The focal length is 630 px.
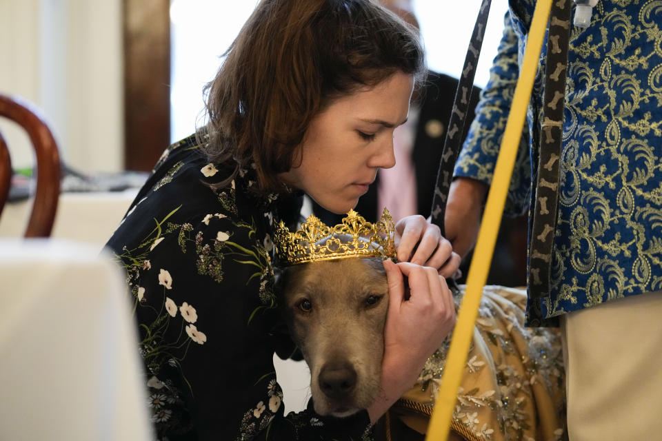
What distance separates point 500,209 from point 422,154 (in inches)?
72.6

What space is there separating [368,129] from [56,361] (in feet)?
2.52

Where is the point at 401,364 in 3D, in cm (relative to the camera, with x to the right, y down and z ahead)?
(12, 25, 108)

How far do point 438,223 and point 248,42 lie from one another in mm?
535

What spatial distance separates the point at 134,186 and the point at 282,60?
193cm

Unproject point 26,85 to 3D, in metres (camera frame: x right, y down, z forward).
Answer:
(-1.86, -0.83, 3.85)

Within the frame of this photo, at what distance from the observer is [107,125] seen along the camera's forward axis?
170 inches

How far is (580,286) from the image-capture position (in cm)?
102

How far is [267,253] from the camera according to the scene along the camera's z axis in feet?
3.54

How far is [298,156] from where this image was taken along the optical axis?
1156 mm

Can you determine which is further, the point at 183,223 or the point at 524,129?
the point at 524,129

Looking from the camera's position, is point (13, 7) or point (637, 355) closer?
point (637, 355)

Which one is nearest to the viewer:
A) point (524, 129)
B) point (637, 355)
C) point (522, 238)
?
point (637, 355)

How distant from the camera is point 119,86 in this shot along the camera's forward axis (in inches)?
169

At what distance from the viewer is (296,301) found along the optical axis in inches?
46.6

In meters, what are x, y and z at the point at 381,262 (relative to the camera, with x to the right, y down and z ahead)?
(0.10, 0.08, 1.21)

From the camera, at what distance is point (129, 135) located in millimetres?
4320

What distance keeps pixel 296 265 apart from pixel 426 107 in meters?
1.53

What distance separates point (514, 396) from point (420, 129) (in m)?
1.56

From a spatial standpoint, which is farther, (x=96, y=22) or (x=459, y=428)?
(x=96, y=22)

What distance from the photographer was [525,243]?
3494 millimetres

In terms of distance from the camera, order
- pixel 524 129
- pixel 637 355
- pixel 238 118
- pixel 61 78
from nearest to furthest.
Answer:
1. pixel 637 355
2. pixel 238 118
3. pixel 524 129
4. pixel 61 78

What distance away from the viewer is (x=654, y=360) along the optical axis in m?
0.96
